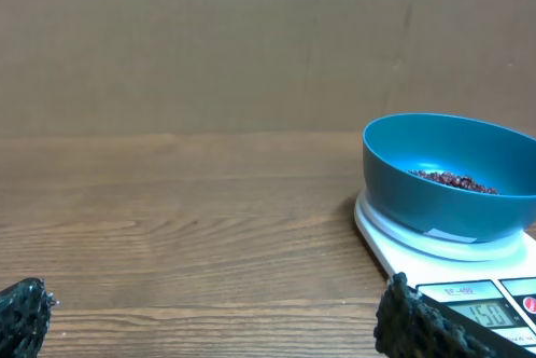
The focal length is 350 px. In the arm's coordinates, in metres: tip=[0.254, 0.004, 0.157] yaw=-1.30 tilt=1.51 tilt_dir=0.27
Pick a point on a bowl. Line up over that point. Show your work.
Bowl: pixel (457, 178)
Where the gripper would land: below the picture
Gap right in the picture ≈ 0.263 m
Gap up in the picture ≈ 0.262 m
Picture right, in the arm's axes = (cos(yaw), sin(yaw)) = (cos(-1.30), sin(-1.30)) = (0.267, -0.964)
Picture up, in the arm's axes = (-sin(yaw), cos(yaw)) = (0.964, 0.267)
Move = gap right × picture right + gap up × picture up = 0.263 × (0.267, -0.964) + 0.262 × (0.964, 0.267) = (0.323, -0.184) m
Target = tip + move = (0.254, 0.004) + (0.323, -0.184) = (0.577, -0.180) m
Length of the move = √(0.323² + (-0.184)²) = 0.372 m
Lined up already (within 0.02 m)? 0.372 ≥ 0.02, so no
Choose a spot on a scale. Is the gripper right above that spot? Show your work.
Scale: pixel (488, 302)
Where the gripper would land: below the picture
Gap right in the picture ≈ 0.214 m
Gap up in the picture ≈ 0.122 m
Picture right, in the arm's axes = (cos(yaw), sin(yaw)) = (cos(-1.30), sin(-1.30)) = (0.267, -0.964)
Picture up, in the arm's axes = (-sin(yaw), cos(yaw)) = (0.964, 0.267)
Move = gap right × picture right + gap up × picture up = 0.214 × (0.267, -0.964) + 0.122 × (0.964, 0.267) = (0.175, -0.174) m
Target = tip + move = (0.254, 0.004) + (0.175, -0.174) = (0.429, -0.170) m
Length of the move = √(0.175² + (-0.174)²) = 0.247 m
Lined up (within 0.02 m)? 0.247 ≥ 0.02, so no
